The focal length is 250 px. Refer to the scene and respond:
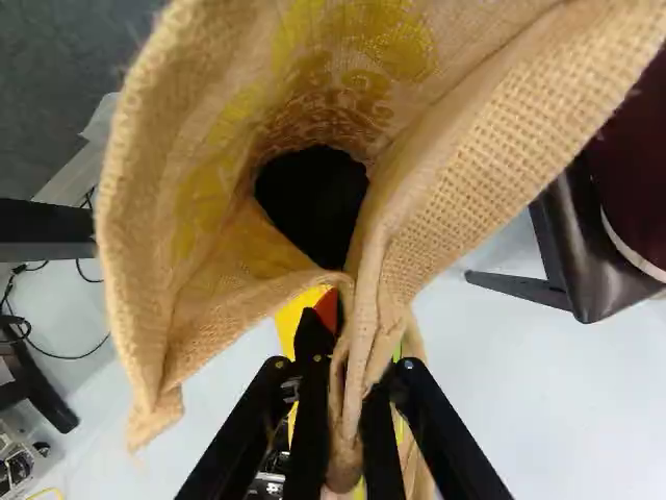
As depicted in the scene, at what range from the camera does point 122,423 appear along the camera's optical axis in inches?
35.55

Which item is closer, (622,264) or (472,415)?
(622,264)

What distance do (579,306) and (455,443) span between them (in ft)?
1.676

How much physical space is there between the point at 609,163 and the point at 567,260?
0.166 meters

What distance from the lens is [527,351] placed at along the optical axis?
0.868 metres

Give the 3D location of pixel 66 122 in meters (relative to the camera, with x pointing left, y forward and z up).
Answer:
(0.749, 0.648, 0.372)

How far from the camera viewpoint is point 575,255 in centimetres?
42.1

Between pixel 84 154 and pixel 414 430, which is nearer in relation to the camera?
pixel 414 430

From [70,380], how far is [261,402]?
1343 mm

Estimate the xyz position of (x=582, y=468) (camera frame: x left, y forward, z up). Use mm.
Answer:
(-895, 880, -777)

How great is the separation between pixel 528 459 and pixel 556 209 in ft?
3.219

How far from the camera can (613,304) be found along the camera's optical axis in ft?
1.383

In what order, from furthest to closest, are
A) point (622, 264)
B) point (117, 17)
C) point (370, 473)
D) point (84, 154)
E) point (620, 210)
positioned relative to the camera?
point (84, 154)
point (117, 17)
point (622, 264)
point (620, 210)
point (370, 473)

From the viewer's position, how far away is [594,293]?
0.422 meters

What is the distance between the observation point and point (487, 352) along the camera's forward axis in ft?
2.860

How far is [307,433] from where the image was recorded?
3.68 inches

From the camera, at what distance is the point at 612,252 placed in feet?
1.353

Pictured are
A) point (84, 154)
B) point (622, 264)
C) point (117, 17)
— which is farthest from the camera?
point (84, 154)

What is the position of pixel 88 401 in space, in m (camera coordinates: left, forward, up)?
(0.957, 0.911, -0.538)

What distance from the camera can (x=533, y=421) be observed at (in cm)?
87.7

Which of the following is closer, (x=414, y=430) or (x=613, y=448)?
(x=414, y=430)

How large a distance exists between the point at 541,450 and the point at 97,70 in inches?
70.84

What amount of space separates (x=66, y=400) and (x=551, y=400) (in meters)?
1.807
